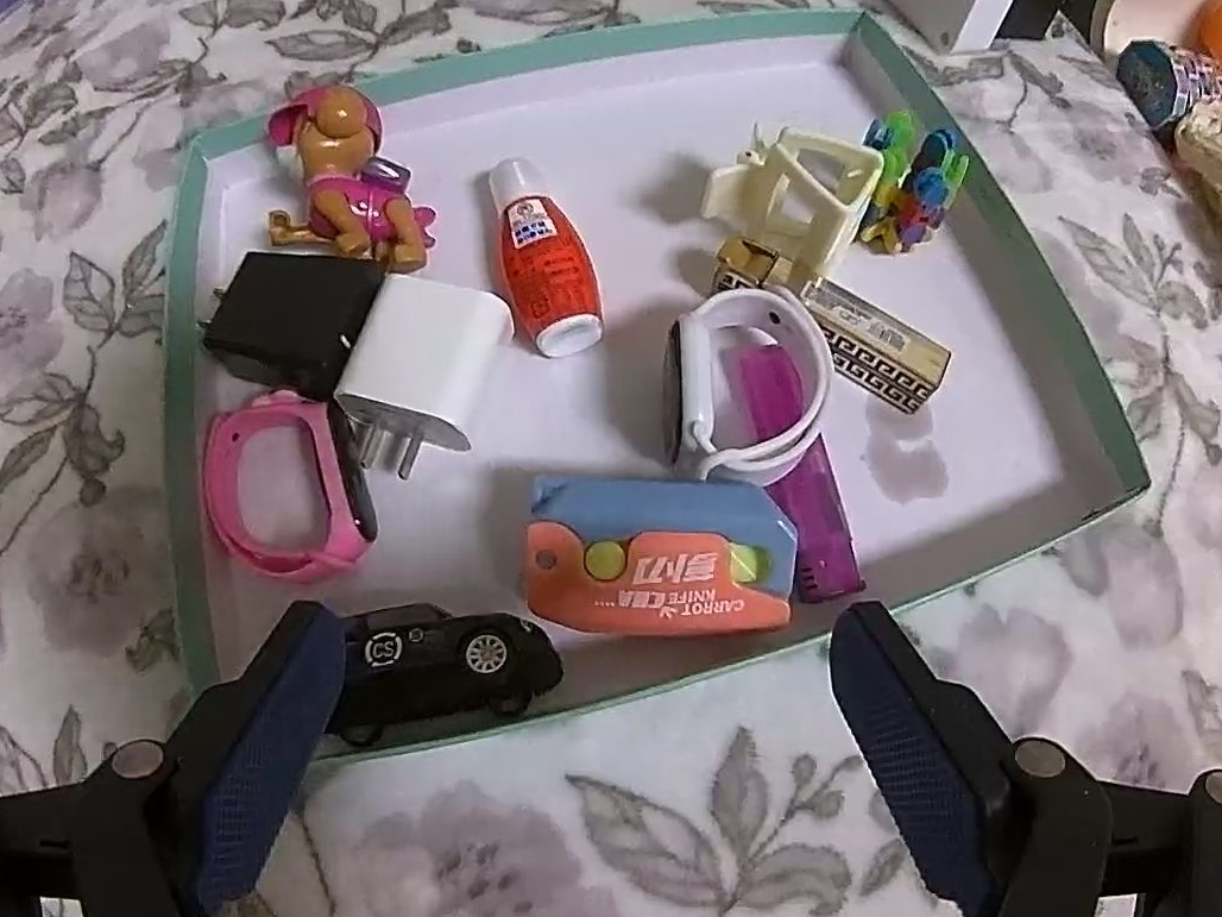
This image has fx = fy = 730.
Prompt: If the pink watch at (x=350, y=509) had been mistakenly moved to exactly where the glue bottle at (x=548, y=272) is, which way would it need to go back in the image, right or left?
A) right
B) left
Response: B) left

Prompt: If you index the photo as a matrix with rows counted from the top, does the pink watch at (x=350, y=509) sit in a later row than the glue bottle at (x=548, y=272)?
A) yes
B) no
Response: A) yes

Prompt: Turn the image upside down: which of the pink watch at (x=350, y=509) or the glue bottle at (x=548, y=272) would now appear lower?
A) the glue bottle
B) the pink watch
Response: A) the glue bottle

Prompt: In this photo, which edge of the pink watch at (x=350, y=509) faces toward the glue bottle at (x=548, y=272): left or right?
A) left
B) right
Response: B) right

